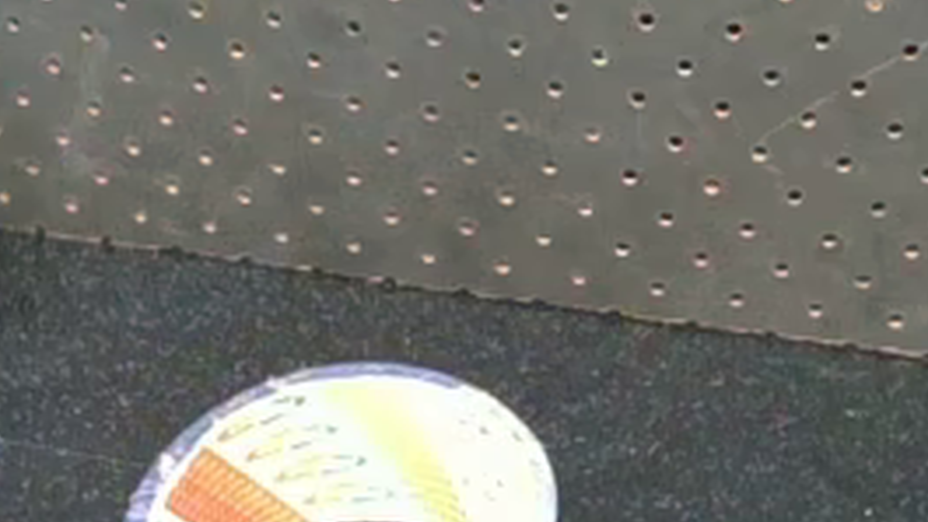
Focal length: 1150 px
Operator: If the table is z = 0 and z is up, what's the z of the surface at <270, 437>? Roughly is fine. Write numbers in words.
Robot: Two inches.
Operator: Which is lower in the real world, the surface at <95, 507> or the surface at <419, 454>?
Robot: The surface at <95, 507>.
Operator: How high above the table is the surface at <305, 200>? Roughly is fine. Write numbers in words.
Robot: One inch.
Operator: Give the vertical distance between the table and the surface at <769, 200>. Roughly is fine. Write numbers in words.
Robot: Two inches.
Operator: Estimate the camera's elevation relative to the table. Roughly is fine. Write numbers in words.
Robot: Nine inches.
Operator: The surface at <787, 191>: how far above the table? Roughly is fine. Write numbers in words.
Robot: Two inches.
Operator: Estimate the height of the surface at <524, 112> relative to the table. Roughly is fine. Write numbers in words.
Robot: Three inches.
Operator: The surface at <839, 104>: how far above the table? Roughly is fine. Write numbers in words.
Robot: Three inches.
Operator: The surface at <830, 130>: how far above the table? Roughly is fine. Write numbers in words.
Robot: Three inches.
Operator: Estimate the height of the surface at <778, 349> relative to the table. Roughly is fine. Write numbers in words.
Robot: Zero inches.
